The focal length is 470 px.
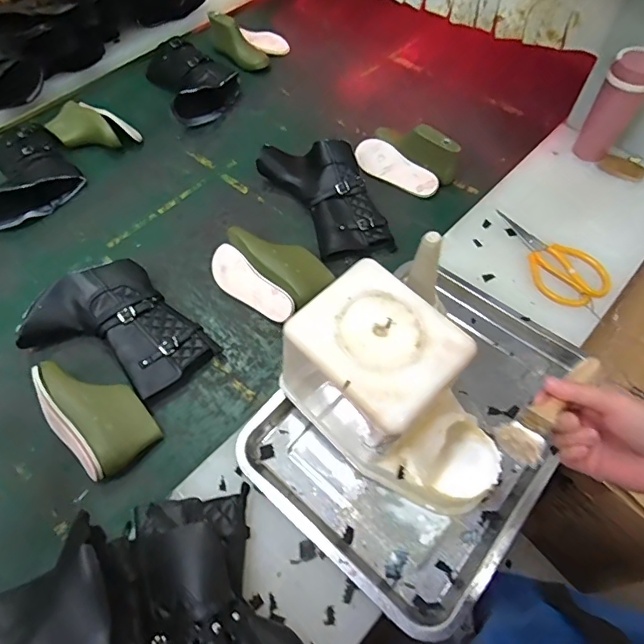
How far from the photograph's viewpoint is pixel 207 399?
0.65m

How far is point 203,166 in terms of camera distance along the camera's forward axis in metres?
0.91

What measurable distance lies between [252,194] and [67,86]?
0.53 meters

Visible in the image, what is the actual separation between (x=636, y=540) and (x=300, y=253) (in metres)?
0.64

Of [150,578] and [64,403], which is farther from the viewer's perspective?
[64,403]

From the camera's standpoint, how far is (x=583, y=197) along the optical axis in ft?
2.59

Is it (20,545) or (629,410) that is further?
(20,545)

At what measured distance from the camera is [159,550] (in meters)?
0.42

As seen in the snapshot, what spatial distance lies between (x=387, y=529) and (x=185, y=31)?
1.12 metres

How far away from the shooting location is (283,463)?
56.3 cm

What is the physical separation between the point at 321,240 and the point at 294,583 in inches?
19.42

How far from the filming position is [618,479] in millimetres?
384

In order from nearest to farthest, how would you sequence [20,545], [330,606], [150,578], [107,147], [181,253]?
1. [150,578]
2. [330,606]
3. [20,545]
4. [181,253]
5. [107,147]

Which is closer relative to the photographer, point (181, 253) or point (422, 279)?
point (422, 279)

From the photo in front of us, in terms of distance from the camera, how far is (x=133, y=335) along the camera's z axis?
667mm

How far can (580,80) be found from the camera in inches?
33.54

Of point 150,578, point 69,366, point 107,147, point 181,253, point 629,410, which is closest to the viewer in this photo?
point 629,410

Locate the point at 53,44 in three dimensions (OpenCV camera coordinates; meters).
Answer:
(-0.587, -0.604, 0.976)

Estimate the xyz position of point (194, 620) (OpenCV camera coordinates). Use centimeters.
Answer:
(-10.4, 24.1, 39.1)

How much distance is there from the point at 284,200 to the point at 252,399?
0.38 meters

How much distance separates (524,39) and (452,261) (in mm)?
479

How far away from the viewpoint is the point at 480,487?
0.50 meters

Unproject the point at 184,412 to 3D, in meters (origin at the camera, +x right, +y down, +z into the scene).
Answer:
(-0.187, 0.123, 0.641)
